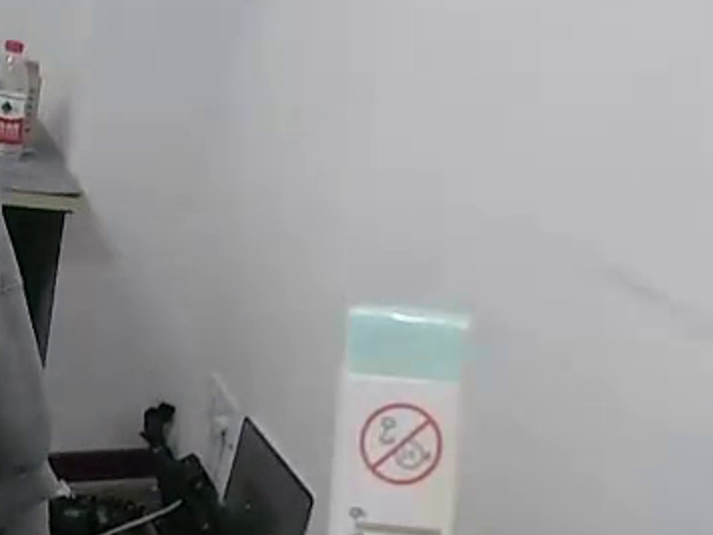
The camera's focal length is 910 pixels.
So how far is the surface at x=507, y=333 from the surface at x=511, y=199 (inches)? It comes to 5.4 inches.
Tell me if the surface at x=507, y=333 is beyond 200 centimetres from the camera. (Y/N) N
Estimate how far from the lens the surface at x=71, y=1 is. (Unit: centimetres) Close to 167.6 centimetres.
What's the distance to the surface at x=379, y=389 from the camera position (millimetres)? It's about 139 millimetres away.
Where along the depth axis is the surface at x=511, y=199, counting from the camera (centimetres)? Roughly 93.1 centimetres from the viewpoint.
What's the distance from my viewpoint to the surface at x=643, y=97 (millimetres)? Approximately 805 millimetres.
